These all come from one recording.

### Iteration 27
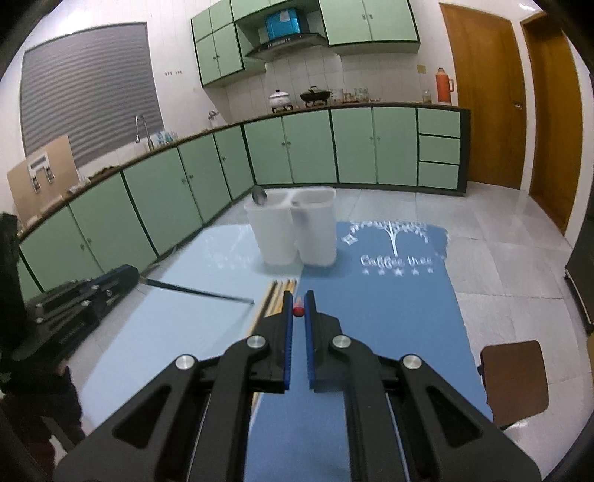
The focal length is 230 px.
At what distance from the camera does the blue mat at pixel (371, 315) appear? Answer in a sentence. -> That's 296 mm.

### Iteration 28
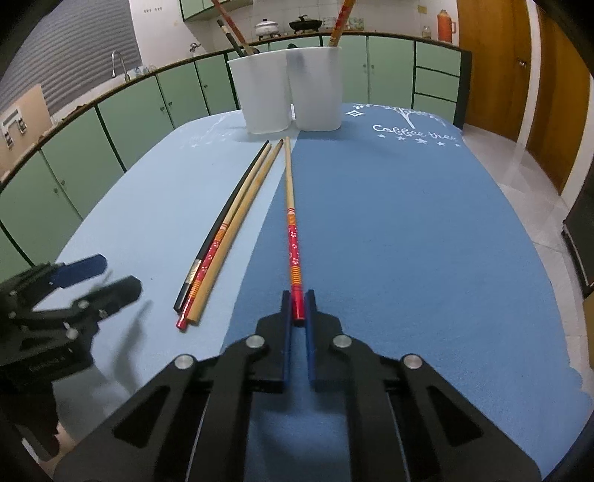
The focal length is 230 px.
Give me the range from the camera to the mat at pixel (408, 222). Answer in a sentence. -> The mat at pixel (408, 222) sits about 159 mm away.
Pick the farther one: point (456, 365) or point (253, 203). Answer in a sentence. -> I'd go with point (253, 203).
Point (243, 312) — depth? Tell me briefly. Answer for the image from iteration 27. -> About 340 mm from the camera.
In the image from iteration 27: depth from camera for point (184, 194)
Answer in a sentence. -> It's about 1568 mm away.
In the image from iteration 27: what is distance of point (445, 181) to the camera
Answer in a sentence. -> It's roughly 1592 mm from the lens.
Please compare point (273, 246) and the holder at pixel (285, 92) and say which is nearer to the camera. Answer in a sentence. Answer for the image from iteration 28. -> Pretty sure it's point (273, 246).
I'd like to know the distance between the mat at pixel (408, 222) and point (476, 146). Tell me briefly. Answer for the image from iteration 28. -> Roughly 1904 mm.
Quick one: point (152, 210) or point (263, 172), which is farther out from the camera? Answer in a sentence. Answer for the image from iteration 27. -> I'd go with point (263, 172).
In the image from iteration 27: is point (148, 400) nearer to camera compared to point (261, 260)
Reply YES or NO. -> YES
